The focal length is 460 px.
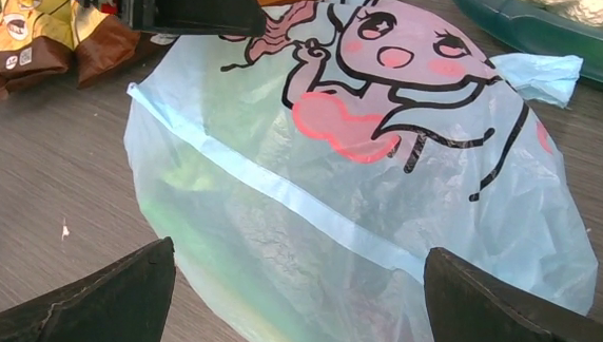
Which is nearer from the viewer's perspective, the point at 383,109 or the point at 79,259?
the point at 383,109

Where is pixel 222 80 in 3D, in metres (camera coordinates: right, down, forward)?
(-0.051, -0.058, 0.299)

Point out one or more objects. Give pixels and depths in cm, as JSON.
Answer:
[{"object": "knot", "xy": [538, 73], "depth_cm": 25.1}]

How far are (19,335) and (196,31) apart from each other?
201mm

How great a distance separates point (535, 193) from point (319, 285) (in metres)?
0.117

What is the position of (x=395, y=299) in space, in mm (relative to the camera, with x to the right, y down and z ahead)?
(47, 64, 225)

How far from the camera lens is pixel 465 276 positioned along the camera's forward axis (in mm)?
109

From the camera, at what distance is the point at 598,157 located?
31.3cm

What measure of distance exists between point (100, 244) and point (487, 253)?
1.147 feet

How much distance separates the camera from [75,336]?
0.281 ft

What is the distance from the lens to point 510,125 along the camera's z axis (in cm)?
22.1

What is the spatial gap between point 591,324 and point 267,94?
0.222m

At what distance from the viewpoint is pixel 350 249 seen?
0.772ft

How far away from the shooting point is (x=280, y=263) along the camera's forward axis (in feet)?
0.848

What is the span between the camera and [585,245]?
214 millimetres

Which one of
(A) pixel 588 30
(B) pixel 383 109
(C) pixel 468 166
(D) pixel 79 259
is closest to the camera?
(C) pixel 468 166

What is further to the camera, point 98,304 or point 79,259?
point 79,259

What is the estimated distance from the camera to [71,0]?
0.462 m
